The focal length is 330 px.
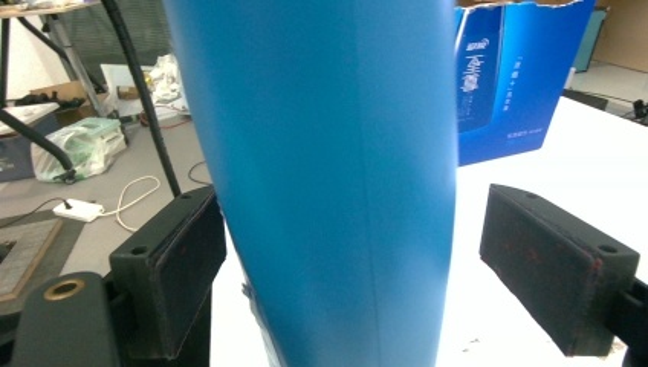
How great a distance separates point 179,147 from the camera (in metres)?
2.60

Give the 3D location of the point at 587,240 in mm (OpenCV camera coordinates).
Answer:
(55, 12, 68)

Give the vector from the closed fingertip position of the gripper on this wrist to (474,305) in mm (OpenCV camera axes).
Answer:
(104, 85, 135)

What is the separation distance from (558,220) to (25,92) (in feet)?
14.50

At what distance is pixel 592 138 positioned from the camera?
0.43 metres

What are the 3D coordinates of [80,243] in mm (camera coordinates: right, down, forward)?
(-1204, 300, 1632)

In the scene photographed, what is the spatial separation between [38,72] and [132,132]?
121.5 cm

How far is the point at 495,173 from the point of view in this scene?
1.289ft

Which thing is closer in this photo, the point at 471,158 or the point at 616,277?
the point at 616,277

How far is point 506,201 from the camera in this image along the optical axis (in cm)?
8.9

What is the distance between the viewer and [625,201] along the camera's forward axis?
12.92 inches

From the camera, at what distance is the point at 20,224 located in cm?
183.3

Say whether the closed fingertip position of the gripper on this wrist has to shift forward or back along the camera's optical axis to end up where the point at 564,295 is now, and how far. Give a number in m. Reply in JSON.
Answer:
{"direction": "back", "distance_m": 0.041}

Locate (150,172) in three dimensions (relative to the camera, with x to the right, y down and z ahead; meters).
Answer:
(-1.170, -0.075, 2.237)

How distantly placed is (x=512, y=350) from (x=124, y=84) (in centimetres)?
428.2

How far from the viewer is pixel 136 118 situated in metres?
3.40

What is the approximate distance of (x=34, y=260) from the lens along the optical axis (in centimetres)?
153.1

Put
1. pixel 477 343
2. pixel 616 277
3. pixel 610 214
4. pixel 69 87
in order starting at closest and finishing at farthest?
1. pixel 616 277
2. pixel 477 343
3. pixel 610 214
4. pixel 69 87

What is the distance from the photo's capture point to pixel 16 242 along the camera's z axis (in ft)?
5.51

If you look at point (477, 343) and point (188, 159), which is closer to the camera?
point (477, 343)

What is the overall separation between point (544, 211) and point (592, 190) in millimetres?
349

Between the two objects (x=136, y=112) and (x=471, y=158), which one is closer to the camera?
(x=471, y=158)

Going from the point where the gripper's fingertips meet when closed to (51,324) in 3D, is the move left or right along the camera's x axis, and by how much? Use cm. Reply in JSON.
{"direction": "left", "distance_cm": 5.0}

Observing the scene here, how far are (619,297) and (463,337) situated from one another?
187 mm

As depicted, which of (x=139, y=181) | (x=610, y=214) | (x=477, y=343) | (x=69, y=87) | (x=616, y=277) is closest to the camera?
(x=616, y=277)

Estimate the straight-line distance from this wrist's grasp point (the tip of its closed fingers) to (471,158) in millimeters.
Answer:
350

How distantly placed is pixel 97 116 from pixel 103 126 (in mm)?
699
